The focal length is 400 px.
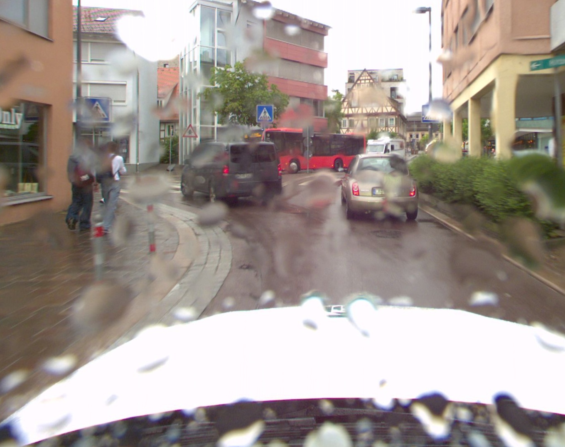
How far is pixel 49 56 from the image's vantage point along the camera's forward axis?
33.3 ft

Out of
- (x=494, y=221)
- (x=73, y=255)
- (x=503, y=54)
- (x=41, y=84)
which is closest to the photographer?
(x=73, y=255)

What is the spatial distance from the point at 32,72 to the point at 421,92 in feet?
35.3

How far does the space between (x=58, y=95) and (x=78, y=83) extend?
56 centimetres

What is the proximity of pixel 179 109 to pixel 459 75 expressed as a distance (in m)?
25.6

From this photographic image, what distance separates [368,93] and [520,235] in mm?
54271

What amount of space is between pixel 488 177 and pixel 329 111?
3634 cm

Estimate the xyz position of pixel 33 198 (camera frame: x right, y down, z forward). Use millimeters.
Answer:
(-5732, -681, 10363)

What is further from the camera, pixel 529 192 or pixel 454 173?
pixel 454 173

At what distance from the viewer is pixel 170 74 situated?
4431 centimetres

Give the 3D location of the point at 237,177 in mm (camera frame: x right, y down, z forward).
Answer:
(-1183, -1277, 11329)

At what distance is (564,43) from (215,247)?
26.7 ft

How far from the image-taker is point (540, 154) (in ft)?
20.8

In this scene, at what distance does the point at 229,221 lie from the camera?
9316mm

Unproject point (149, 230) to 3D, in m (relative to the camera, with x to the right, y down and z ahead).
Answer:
(-1.75, 0.06, 5.86)

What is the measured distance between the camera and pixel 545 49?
26.3ft

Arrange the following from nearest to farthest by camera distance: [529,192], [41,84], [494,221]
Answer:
[529,192], [494,221], [41,84]

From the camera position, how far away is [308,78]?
34.0 meters

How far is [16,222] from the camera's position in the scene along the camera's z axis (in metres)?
9.66

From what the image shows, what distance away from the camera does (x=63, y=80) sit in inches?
421

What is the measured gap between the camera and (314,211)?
423 inches

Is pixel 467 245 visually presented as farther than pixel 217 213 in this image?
No

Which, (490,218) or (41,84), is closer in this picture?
(490,218)
